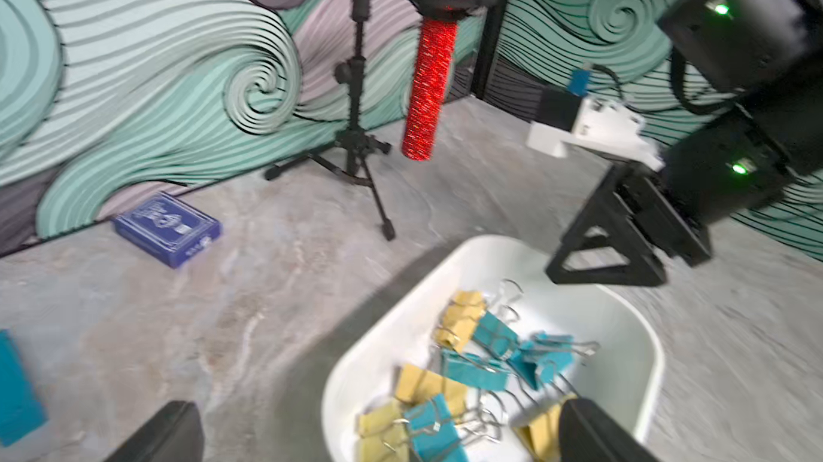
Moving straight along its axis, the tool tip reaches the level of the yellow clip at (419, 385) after fifteen centimetres.
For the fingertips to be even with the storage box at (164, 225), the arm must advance twenty-nine centimetres.
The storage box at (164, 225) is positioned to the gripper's left.
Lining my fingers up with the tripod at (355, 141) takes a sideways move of three centimetres left.
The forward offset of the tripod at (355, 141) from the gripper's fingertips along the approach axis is thirty-nine centimetres.
